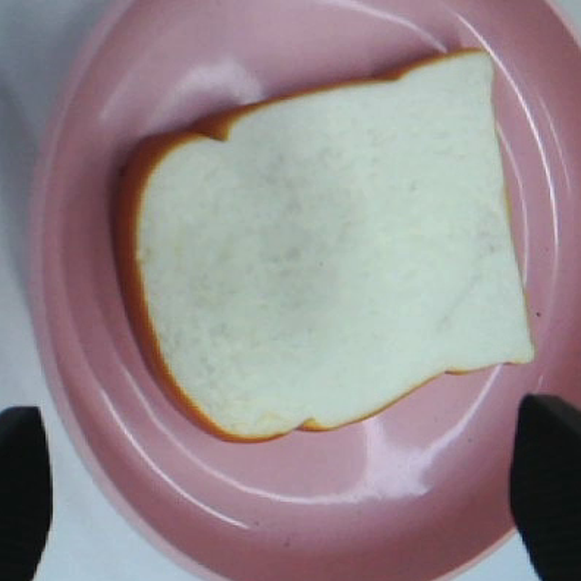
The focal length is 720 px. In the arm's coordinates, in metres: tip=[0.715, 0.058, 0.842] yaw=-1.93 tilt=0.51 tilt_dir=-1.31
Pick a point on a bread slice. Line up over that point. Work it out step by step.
Bread slice: at (317, 263)
Going straight down, the gripper lands at: (134, 348)
Gap right in the image: about 0.049 m
Gap up in the image: about 0.025 m
Image right, in the arm's axes = (cos(yaw), sin(yaw)) = (cos(-1.93), sin(-1.93)) = (-0.352, -0.936)
Image up, in the arm's axes = (-sin(yaw), cos(yaw)) = (0.936, -0.352)
Move = gap right * image right + gap up * image up = 0.049 * (-0.352, -0.936) + 0.025 * (0.936, -0.352) = (0.006, -0.055) m
New position = tip + move = (0.715, 0.058) + (0.006, -0.055) = (0.721, 0.003) m
Length of the move = sqrt(0.006^2 + (-0.055)^2) = 0.055 m
Already lined up (within 0.02 m)? 0.055 >= 0.02, so no
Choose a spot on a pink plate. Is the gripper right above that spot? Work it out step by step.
Pink plate: at (360, 514)
Going straight down, the gripper lands at: (134, 348)
Gap right in the image: about 0.080 m
Gap up in the image: about -0.063 m
Image right, in the arm's axes = (cos(yaw), sin(yaw)) = (cos(-1.93), sin(-1.93)) = (-0.352, -0.936)
Image up, in the arm's axes = (-sin(yaw), cos(yaw)) = (0.936, -0.352)
Move = gap right * image right + gap up * image up = 0.080 * (-0.352, -0.936) + (-0.063) * (0.936, -0.352) = (-0.087, -0.053) m
New position = tip + move = (0.715, 0.058) + (-0.087, -0.053) = (0.628, 0.005) m
Length of the move = sqrt((-0.087)^2 + (-0.053)^2) = 0.102 m
Lined up (within 0.02 m)? 0.102 >= 0.02, so no
